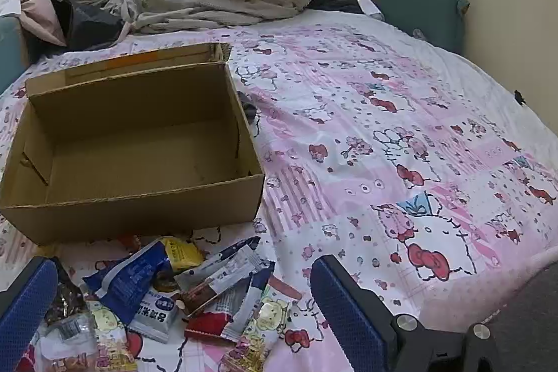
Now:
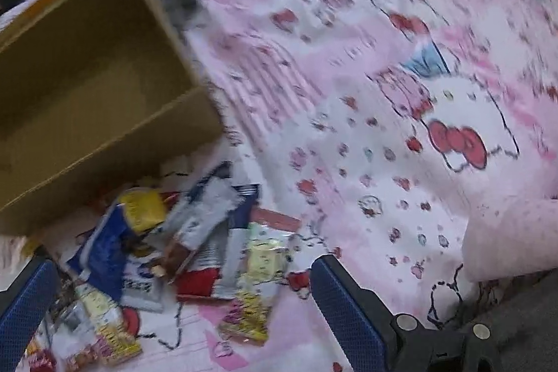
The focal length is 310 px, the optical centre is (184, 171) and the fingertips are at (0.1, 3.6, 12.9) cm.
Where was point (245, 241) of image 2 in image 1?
[259, 298]
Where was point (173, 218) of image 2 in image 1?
[206, 266]
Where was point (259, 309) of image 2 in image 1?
[261, 349]
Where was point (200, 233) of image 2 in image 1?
[227, 282]
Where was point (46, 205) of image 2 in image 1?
[77, 225]
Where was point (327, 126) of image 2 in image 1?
[334, 235]
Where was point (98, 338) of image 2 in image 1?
[99, 348]
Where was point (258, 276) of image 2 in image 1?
[265, 324]
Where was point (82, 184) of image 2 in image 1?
[118, 220]
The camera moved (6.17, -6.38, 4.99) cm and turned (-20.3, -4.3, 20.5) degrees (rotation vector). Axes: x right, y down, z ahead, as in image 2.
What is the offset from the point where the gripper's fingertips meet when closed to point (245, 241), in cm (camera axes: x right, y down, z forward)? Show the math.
Match in image 1: (259, 298)
Lens distortion: too large to triangulate
Estimated depth: about 22.1 cm
Right of the camera: about 4.5 cm
Down from the camera: about 5.2 cm
From the fingertips = (right, down, depth) - fingertips = (4.5, 5.2, 22.1) - (0.1, 3.6, 12.9) = (4.4, 1.6, 9.2) cm
Is that point where the fingertips would close? no
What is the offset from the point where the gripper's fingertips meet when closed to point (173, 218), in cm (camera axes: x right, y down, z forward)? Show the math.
Match in image 1: (206, 266)
Lens distortion: small
Corrected for the turn = (206, 266) rotated by (20.3, 4.3, -20.5) degrees = (240, 139)
Disparity in y = 139 - 218 = -79 px
Pixels from centre = 139 - 171 = -32 px
Depth = (focal length * move down - pixels from centre * move ahead) / disparity = (310 * (-6.38) - (-32) * 4.99) / (-79) = (-1977.8 - (-159.68)) / (-79) = -1818.12 / (-79) = 23.0 cm
Right of the camera = (x - centre x) * depth / focal length = (173 - 184) * 23.0 / 310 = -0.8 cm
Down from the camera = (y - centre y) * depth / focal length = (218 - 171) * 23.0 / 310 = 3.5 cm
From the fingertips = (right, down, depth) - fingertips = (-0.8, 3.5, 23.0) - (0.1, 3.6, 12.9) = (-0.9, -0.1, 10.1) cm
Is that point where the fingertips would close? no
